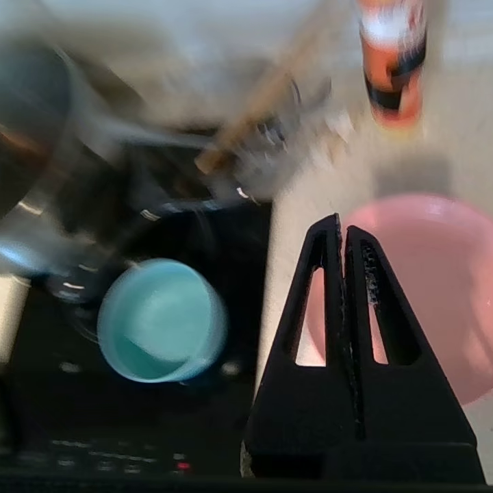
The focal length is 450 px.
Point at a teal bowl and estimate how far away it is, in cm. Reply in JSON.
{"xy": [162, 320], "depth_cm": 46.1}
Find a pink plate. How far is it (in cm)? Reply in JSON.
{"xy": [457, 295], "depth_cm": 41.5}
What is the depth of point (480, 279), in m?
0.415
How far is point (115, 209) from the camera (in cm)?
49.0
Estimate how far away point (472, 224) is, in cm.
43.5
